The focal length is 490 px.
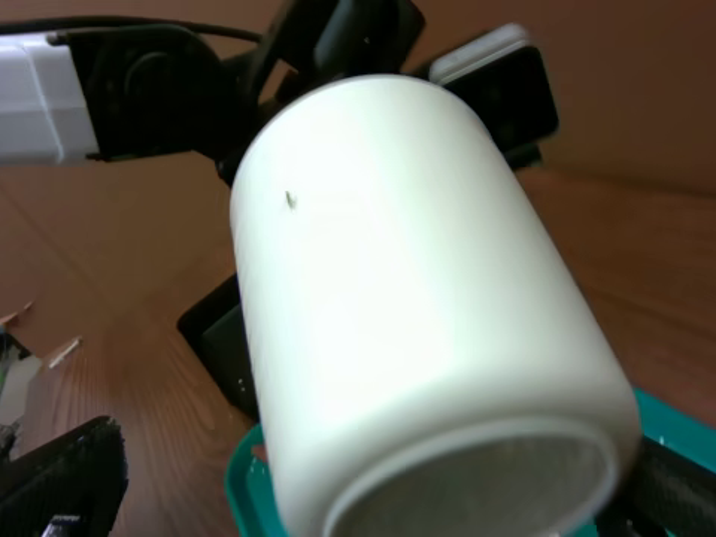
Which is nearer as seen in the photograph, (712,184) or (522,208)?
(522,208)

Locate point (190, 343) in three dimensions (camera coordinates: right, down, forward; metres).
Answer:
(-0.239, 0.107, 0.686)

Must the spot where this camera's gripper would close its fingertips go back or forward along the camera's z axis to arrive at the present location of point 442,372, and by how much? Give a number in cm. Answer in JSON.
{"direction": "back", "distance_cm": 2.9}

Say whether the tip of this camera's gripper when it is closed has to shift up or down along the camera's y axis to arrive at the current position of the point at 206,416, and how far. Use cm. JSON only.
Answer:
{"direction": "down", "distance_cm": 13.8}

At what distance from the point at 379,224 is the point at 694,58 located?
49.3 centimetres

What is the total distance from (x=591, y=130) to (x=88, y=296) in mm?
846

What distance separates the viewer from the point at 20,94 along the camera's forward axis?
0.206 metres

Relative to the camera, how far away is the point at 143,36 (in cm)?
20.7

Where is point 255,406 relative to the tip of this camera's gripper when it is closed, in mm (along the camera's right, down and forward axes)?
(-112, 118, 439)

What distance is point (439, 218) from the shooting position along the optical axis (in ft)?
0.276

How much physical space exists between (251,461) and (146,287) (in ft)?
1.781

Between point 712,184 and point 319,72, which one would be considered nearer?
point 319,72

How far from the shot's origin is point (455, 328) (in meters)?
0.070

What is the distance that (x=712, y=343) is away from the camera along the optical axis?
379 mm

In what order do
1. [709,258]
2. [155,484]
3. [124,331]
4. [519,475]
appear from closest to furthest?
[519,475] < [709,258] < [155,484] < [124,331]

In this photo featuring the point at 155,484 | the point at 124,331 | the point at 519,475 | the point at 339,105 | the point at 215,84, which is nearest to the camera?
the point at 519,475

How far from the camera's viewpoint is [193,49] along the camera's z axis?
214 millimetres

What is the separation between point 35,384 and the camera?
2.680ft

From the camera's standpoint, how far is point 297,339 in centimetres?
7.9

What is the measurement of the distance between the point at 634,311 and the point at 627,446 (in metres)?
0.415

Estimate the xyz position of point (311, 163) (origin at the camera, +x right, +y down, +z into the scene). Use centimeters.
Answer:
(-0.9, -2.1, 9.7)

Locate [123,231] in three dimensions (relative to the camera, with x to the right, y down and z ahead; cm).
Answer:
(-41.8, -6.5, 85.5)

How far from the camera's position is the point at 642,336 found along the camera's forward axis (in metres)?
0.411

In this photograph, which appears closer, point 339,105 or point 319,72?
point 339,105

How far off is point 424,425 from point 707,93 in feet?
1.709

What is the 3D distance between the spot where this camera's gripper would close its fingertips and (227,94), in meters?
0.184

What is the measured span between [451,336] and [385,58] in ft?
0.685
